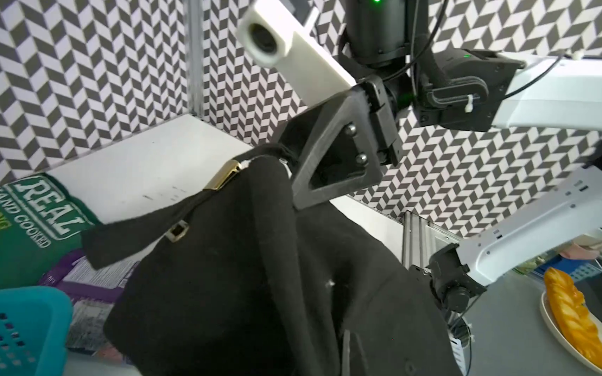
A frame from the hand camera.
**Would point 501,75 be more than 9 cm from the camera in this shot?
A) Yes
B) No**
A)

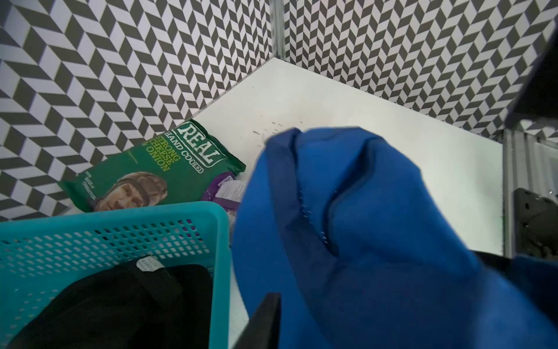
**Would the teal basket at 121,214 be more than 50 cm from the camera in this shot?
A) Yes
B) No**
B)

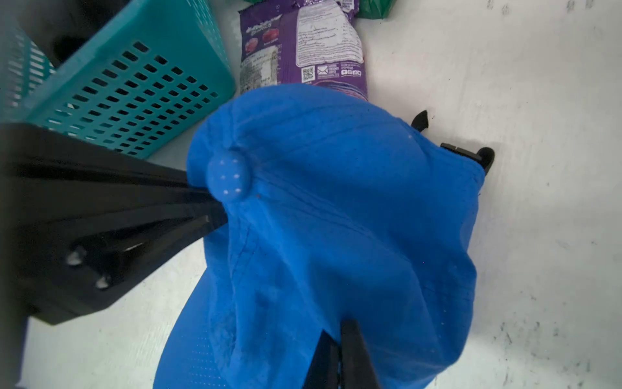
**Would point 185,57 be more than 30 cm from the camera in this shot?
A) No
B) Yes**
A)

